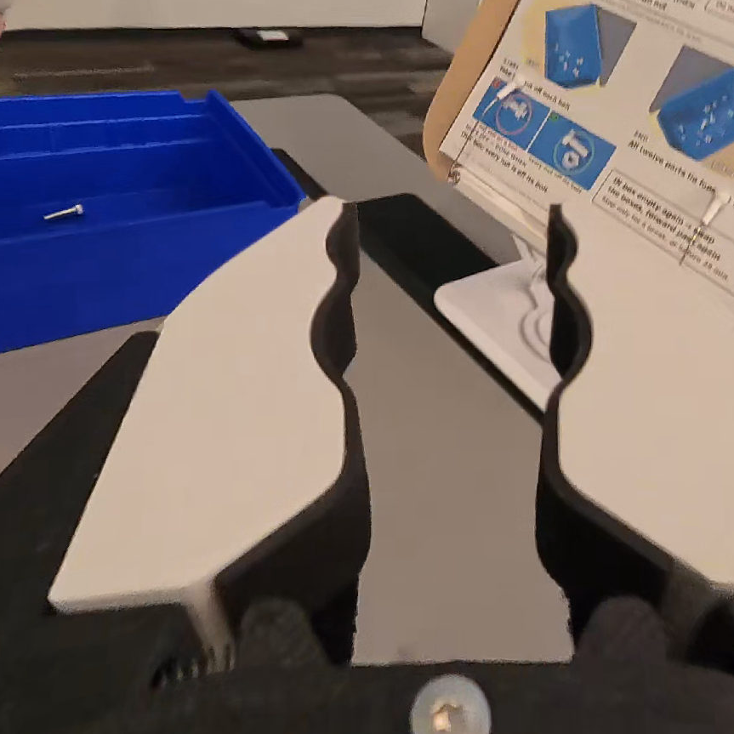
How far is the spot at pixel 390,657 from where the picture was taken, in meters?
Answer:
About 0.405 m.
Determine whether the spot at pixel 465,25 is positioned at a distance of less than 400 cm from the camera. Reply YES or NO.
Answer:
YES
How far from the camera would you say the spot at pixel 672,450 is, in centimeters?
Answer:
7.5 cm from the camera.
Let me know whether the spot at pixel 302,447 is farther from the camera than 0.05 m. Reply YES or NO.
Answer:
YES
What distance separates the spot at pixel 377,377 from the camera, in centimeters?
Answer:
Depth: 55.2 cm.
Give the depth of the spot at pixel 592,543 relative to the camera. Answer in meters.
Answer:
It's 0.071 m away.
